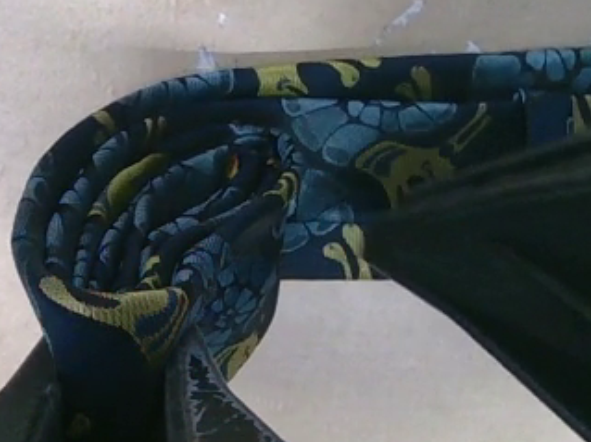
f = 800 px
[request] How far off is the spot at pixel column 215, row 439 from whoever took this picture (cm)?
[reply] 9.2 centimetres
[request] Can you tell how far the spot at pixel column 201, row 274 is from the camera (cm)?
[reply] 14.7 centimetres
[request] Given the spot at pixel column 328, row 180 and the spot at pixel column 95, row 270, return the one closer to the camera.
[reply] the spot at pixel column 95, row 270
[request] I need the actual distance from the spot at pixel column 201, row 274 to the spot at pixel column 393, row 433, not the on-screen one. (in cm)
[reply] 13.4 centimetres
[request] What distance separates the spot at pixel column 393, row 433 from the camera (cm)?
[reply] 25.9 centimetres
